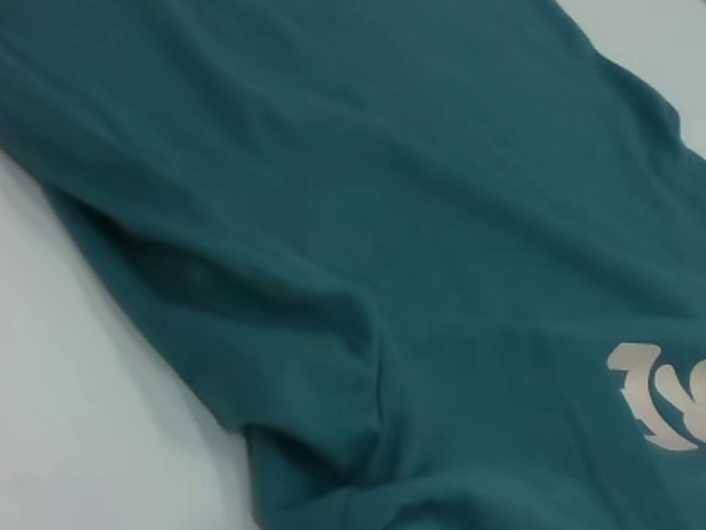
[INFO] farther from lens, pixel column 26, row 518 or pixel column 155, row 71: pixel column 155, row 71
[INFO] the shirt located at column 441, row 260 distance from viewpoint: 16.7 inches
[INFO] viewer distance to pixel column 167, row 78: 16.8 inches
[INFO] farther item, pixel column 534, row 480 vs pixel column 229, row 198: pixel column 229, row 198
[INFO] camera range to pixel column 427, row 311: 15.4 inches
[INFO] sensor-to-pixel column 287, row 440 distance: 11.6 inches
